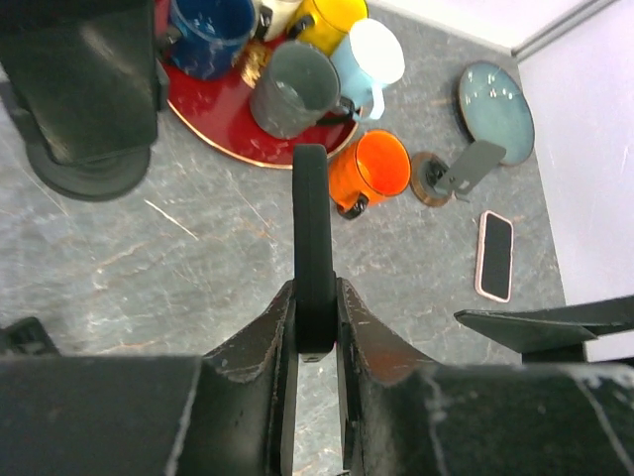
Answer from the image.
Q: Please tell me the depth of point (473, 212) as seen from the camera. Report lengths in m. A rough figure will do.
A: 0.68 m
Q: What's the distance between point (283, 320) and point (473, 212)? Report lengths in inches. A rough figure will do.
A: 25 in
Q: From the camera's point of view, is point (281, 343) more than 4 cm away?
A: yep
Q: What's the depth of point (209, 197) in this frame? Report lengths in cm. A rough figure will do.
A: 45 cm
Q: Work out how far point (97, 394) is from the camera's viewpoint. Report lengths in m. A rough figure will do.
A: 0.03 m
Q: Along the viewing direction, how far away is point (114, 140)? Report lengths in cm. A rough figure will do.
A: 28 cm
